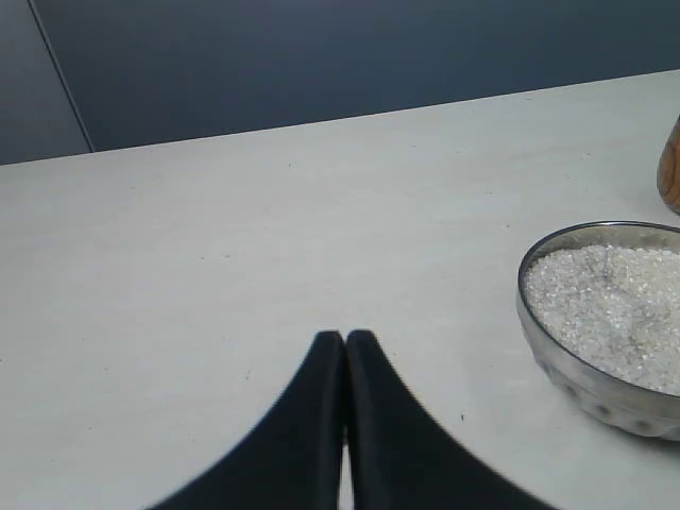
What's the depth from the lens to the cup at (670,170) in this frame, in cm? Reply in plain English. The depth of the cup at (670,170) is 47 cm.
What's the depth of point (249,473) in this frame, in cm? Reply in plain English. The depth of point (249,473) is 7 cm.
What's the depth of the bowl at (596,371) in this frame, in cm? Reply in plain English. The depth of the bowl at (596,371) is 27 cm.
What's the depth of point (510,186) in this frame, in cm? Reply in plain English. The depth of point (510,186) is 57 cm.
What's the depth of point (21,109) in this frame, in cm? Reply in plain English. The depth of point (21,109) is 88 cm.
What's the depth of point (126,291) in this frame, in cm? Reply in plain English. The depth of point (126,291) is 47 cm.
